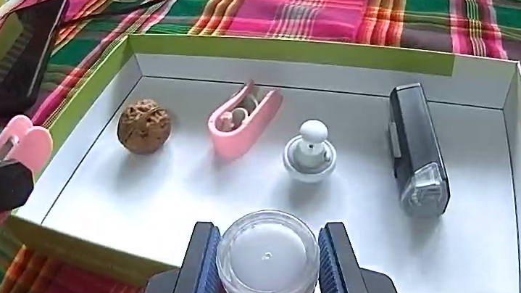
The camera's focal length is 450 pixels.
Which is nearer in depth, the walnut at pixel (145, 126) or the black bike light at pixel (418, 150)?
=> black bike light
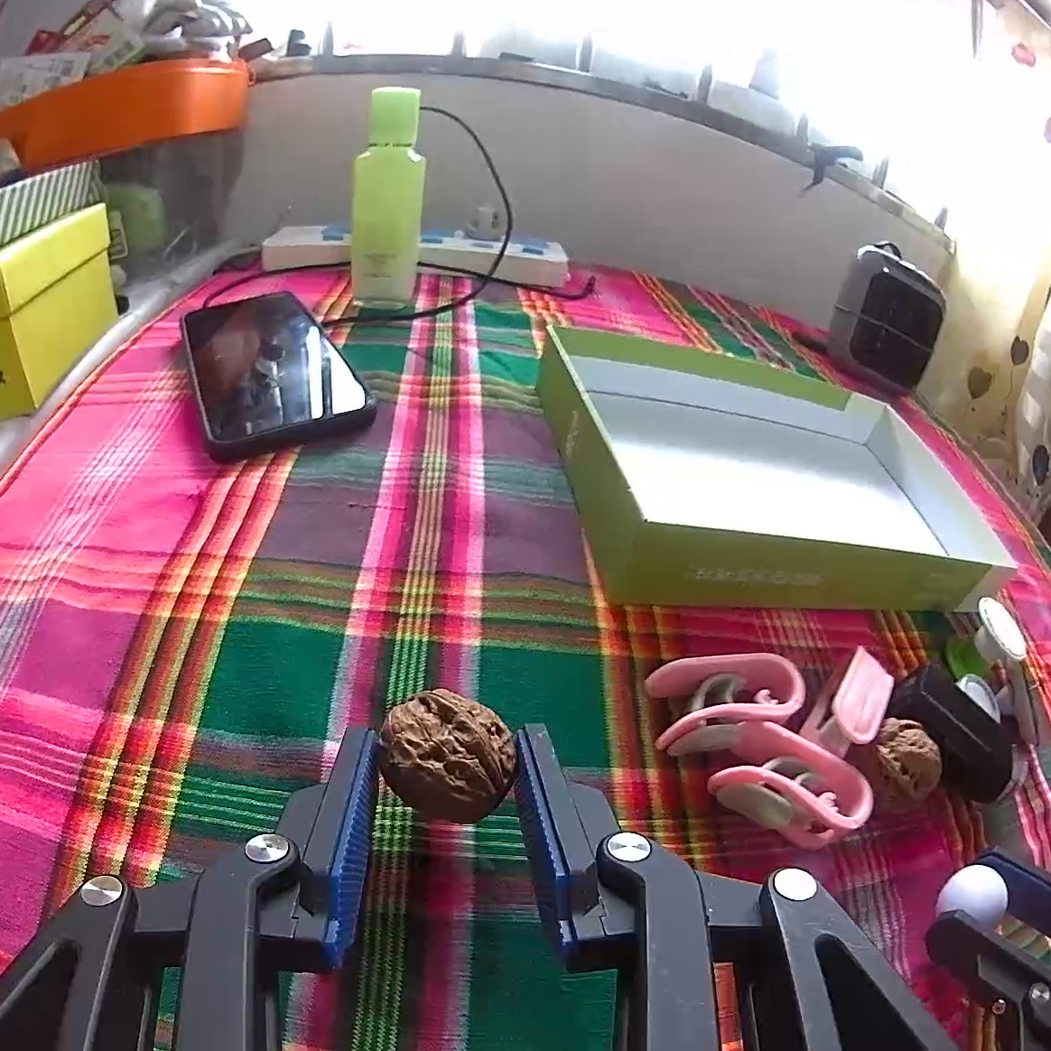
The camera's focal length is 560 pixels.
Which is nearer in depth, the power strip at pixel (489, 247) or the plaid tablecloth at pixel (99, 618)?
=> plaid tablecloth
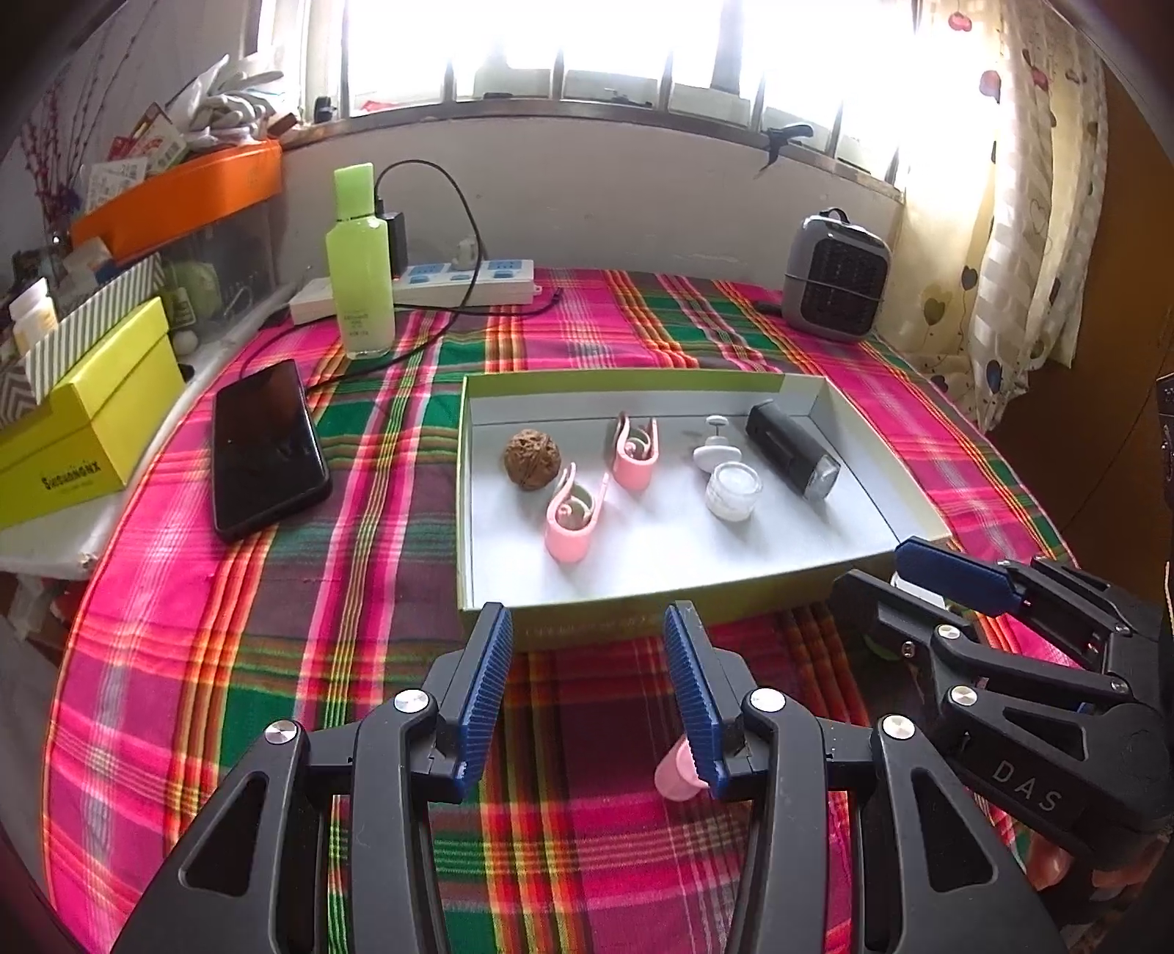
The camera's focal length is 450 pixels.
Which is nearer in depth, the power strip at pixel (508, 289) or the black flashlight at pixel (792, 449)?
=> black flashlight
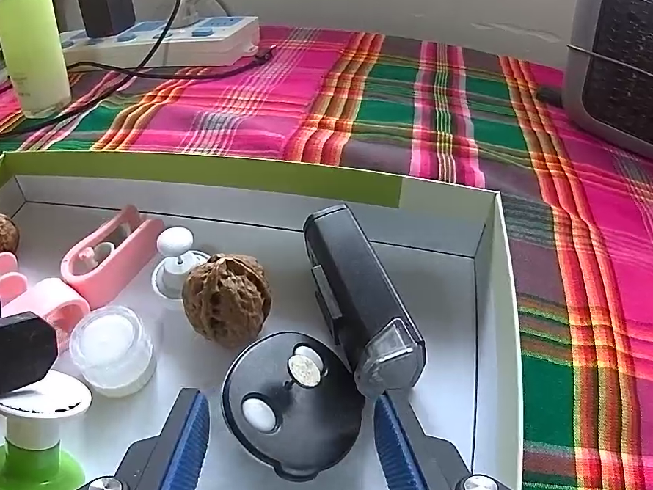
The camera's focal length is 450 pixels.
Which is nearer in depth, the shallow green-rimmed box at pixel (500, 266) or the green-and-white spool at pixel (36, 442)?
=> green-and-white spool
